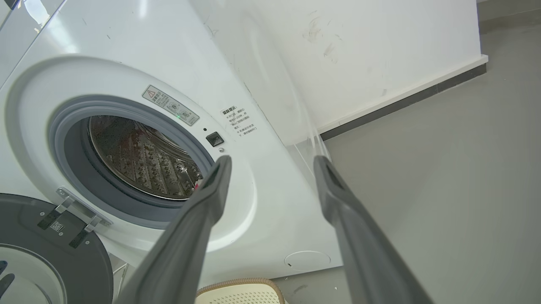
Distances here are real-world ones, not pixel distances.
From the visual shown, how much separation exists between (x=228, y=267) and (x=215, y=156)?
0.370 metres

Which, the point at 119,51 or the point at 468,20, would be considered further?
the point at 468,20

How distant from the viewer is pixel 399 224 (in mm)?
554

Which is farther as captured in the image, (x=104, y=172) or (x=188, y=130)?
(x=104, y=172)

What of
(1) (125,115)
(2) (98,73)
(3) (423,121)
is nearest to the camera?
(2) (98,73)

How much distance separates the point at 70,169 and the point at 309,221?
503mm

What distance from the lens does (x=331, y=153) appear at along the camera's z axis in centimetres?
93.1

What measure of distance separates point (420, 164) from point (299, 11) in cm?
64.8

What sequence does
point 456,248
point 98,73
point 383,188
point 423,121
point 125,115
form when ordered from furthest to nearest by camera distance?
point 423,121 → point 383,188 → point 456,248 → point 125,115 → point 98,73

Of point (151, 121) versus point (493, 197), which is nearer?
point (151, 121)

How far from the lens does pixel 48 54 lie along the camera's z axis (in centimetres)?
26.3

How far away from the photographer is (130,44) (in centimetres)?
24.9

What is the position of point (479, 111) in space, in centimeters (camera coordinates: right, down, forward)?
(70.1, -12.4, 66.5)

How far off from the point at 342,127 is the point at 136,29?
2.894 ft

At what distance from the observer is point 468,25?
676mm

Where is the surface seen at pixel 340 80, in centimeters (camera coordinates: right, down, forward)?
(28.9, -27.7, 84.4)

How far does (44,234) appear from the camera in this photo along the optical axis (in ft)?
1.358

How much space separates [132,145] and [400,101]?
1.019 metres

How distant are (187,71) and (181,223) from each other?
0.784 ft

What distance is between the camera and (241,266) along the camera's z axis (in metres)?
0.556

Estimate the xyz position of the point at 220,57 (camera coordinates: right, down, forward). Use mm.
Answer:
(-59, -111, 252)

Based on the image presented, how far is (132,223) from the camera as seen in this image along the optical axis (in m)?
0.512

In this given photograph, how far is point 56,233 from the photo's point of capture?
0.429 metres
